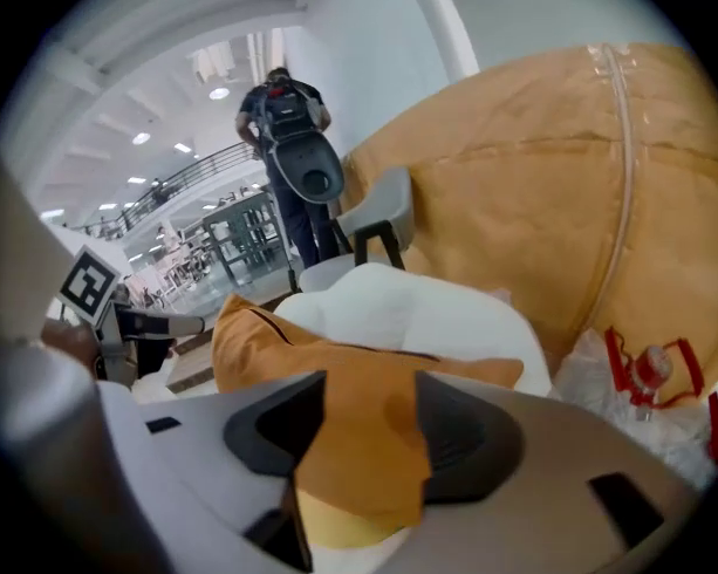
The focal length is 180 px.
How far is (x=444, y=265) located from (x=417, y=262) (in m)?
0.174

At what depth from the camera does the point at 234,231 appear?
173.0 centimetres

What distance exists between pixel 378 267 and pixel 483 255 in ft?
1.262

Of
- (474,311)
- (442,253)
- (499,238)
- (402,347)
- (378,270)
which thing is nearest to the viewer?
(474,311)

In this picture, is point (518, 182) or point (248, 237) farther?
point (248, 237)

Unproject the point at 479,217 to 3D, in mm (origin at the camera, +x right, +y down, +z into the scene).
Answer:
(359, -209, 445)

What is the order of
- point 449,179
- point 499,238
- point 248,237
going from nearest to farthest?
point 499,238 < point 449,179 < point 248,237

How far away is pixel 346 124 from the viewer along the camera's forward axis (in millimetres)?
957

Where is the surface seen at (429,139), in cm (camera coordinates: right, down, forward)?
(23.2, -49.7, 46.8)

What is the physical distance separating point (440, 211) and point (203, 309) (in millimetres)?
2040

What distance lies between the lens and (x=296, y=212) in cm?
118.1

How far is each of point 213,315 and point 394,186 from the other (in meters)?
1.786

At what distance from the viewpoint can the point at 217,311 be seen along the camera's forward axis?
1.437 m

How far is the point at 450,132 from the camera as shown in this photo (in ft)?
1.279

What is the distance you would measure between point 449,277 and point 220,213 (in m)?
2.194

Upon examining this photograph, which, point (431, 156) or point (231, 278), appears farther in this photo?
point (231, 278)

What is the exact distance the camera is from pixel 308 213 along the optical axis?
1.224 m

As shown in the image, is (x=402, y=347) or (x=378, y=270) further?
(x=378, y=270)

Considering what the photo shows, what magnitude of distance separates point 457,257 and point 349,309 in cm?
47.2

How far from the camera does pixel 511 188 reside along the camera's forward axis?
32.0 cm

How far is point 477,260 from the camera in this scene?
0.512 meters

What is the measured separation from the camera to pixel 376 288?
327mm

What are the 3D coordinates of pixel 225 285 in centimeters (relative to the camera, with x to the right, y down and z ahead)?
(-144.1, -1.8, 166.7)
